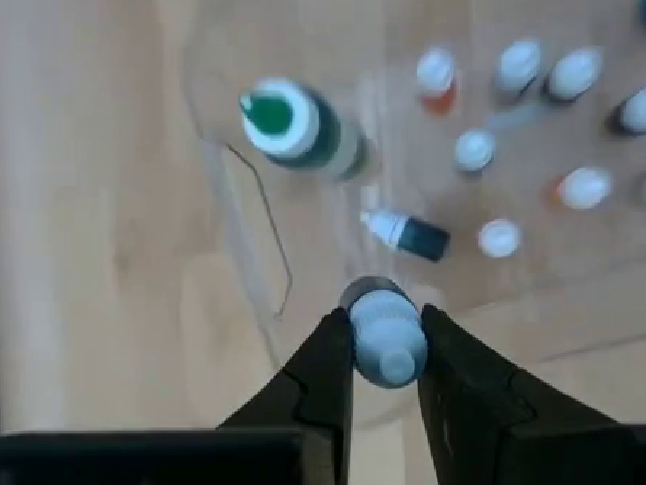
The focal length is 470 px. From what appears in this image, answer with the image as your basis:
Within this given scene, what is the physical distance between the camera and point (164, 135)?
0.31m

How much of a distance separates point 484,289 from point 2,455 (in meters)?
0.25

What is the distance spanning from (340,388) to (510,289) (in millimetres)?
210

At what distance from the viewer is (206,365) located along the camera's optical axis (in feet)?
1.01

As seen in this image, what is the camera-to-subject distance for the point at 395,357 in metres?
0.09

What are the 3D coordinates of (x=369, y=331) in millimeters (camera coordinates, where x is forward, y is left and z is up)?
(89, -9, -17)

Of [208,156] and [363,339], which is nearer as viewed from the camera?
[363,339]

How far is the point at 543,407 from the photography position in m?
0.06

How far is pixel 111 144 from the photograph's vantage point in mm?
318

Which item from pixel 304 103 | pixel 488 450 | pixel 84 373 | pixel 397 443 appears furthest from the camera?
pixel 84 373

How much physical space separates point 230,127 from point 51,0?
0.529 ft

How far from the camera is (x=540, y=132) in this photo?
9.69 inches

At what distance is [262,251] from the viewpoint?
29.3cm

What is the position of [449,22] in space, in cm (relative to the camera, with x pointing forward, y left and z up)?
(25.6, -7.0, 12.1)

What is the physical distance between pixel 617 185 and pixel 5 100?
399 millimetres

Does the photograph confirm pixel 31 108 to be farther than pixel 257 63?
Yes

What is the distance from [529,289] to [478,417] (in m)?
0.21

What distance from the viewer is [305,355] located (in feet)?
0.27

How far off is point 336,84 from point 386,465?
0.23 metres

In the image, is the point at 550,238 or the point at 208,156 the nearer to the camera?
the point at 550,238

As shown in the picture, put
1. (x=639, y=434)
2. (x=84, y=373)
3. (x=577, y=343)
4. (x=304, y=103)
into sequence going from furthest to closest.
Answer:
(x=84, y=373)
(x=577, y=343)
(x=304, y=103)
(x=639, y=434)

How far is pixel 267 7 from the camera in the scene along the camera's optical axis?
0.930 ft

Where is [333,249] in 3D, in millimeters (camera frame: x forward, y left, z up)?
(280, -6, -4)
